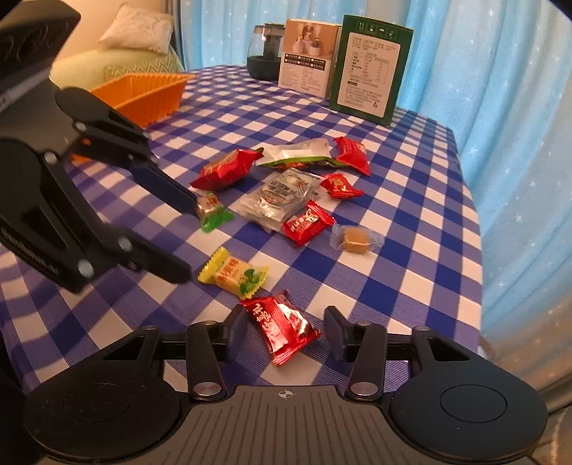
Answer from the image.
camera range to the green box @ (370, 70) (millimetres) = 387
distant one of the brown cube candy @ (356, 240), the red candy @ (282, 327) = brown cube candy
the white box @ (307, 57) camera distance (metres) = 0.50
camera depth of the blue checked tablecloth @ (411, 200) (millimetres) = 288
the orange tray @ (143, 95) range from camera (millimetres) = 312
